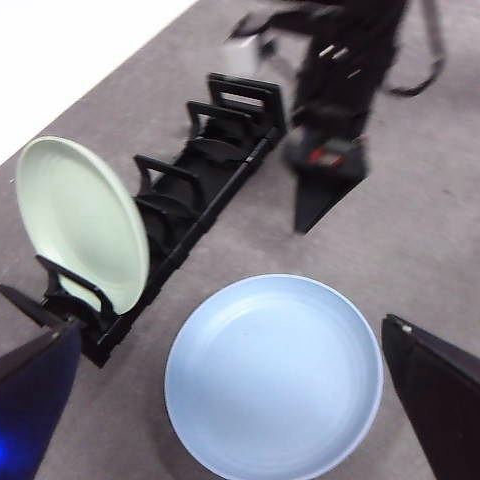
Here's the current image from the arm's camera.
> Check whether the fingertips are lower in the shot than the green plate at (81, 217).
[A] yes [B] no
A
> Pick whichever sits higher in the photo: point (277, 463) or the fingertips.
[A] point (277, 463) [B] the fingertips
B
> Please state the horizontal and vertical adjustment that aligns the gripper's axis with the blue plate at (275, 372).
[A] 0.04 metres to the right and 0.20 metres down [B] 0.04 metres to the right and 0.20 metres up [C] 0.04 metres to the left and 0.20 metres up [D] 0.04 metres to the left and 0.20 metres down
A
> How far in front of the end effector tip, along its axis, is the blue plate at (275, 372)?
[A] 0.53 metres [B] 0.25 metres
B
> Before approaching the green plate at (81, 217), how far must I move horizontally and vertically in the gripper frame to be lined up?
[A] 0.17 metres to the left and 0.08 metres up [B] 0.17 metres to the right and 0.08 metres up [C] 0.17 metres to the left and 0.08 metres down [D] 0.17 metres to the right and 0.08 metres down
C
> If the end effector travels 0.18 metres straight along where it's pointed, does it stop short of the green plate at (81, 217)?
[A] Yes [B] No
A
